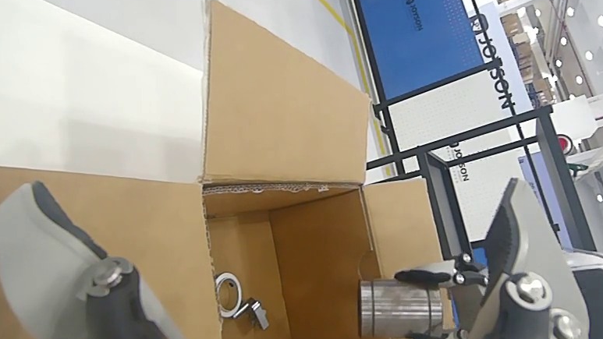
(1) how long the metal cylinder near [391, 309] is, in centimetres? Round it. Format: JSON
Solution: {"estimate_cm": 7}
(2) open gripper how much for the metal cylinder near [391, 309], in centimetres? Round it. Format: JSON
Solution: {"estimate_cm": 5}
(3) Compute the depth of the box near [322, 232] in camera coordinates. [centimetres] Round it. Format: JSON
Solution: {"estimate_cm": 53}
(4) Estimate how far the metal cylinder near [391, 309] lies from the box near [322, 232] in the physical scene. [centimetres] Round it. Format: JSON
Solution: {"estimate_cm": 23}
